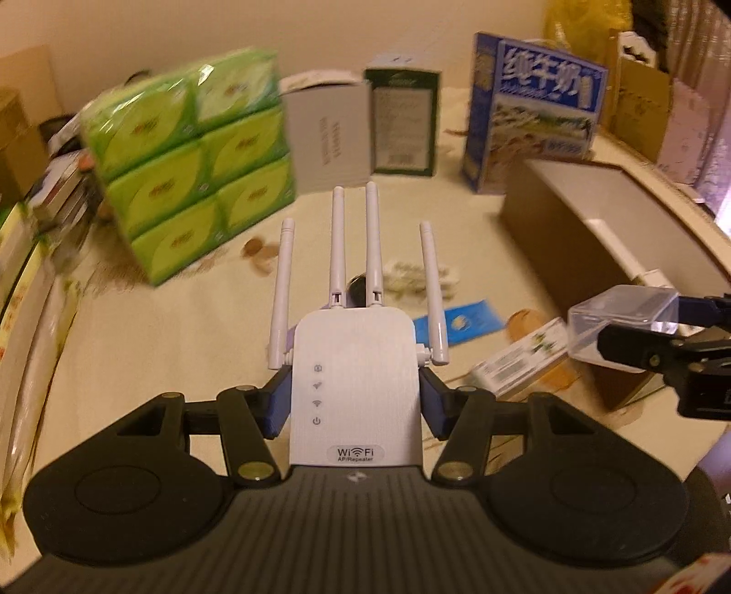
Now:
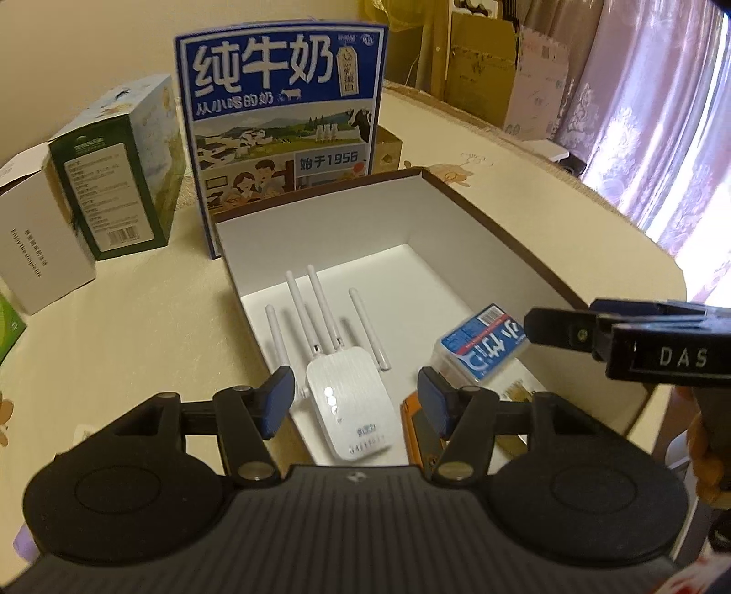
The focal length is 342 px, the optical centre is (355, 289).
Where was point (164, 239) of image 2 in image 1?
[431, 172]
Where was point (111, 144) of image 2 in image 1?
[422, 87]
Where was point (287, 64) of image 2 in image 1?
[554, 77]
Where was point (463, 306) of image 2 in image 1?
[638, 263]
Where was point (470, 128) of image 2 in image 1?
[632, 159]
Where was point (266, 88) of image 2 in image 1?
[541, 88]
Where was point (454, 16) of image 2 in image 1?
[622, 61]
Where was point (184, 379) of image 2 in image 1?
[470, 254]
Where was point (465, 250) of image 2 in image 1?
[645, 222]
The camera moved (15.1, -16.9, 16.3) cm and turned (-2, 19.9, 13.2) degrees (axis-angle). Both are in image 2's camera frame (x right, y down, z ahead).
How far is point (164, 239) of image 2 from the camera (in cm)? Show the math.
Match in image 1: (431, 172)
Lens distortion: too large to triangulate
Estimated depth ≈ 42.2 cm
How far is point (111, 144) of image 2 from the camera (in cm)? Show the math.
Match in image 1: (422, 87)
Lens distortion: too large to triangulate
Estimated depth ≈ 30.0 cm
